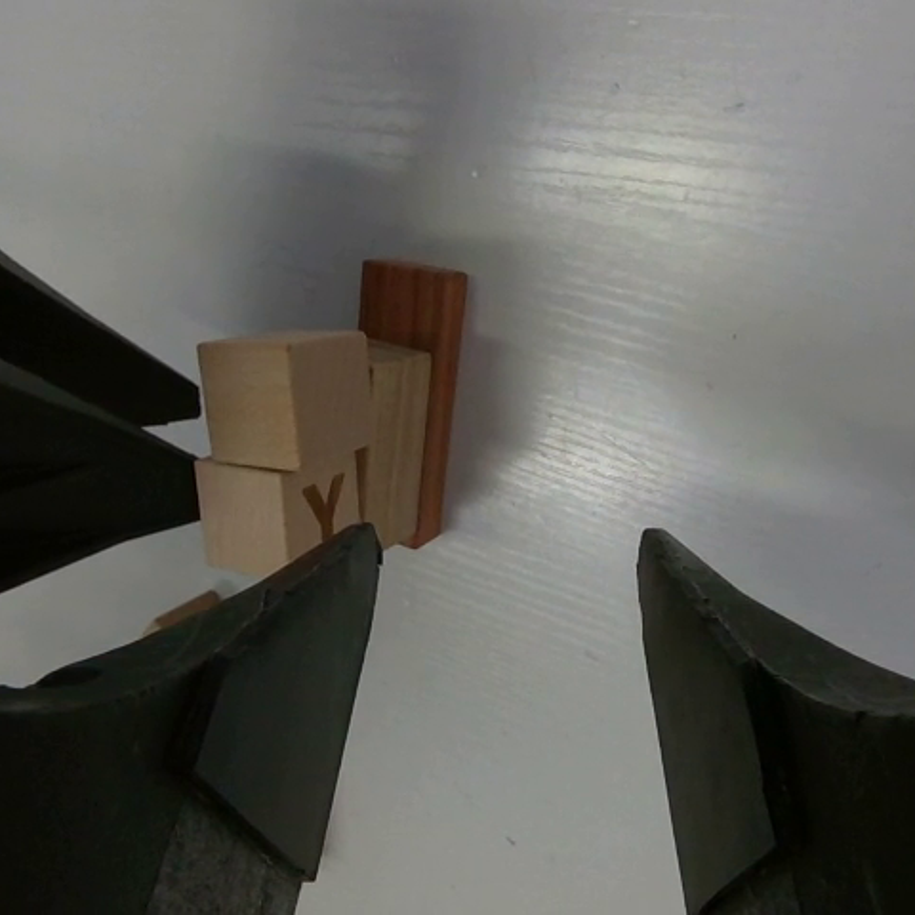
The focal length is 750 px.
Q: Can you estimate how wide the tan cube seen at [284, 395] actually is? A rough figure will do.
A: approximately 4 cm
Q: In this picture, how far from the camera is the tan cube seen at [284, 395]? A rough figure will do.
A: approximately 17 cm
